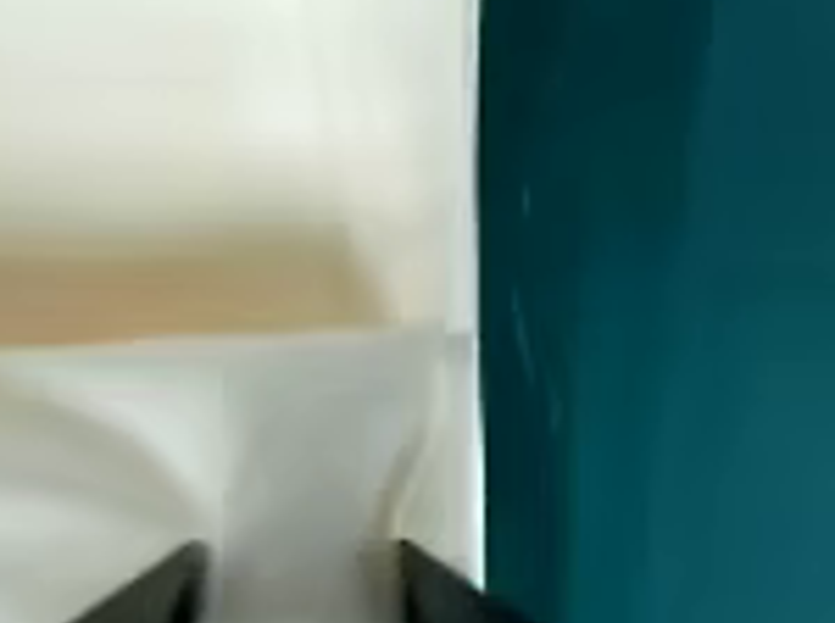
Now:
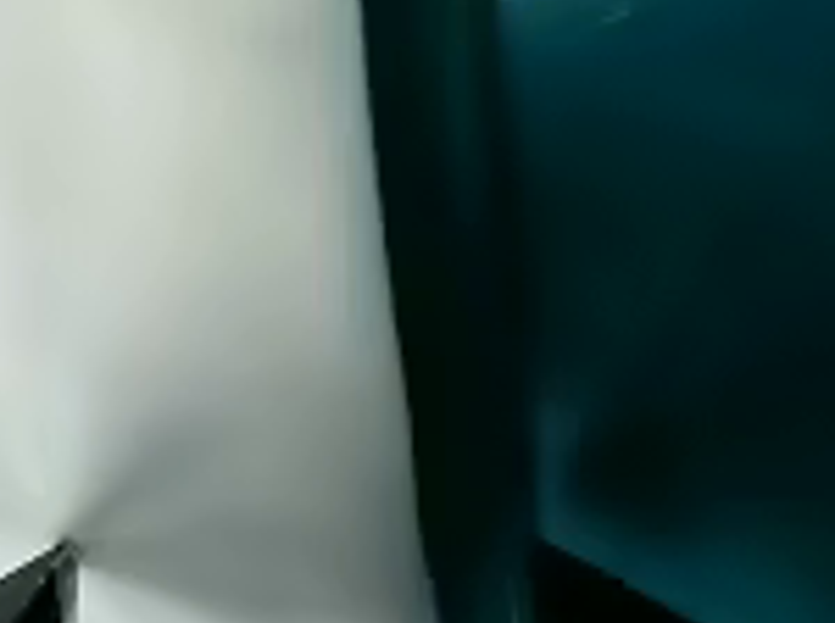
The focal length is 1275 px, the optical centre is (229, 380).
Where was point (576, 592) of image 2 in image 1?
on the gripper
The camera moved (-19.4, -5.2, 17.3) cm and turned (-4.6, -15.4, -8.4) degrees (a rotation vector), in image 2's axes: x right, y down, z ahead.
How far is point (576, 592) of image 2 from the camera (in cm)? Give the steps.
Match in image 1: it moves with the camera, so can't triangulate
Depth by eye ~ 14.4 cm
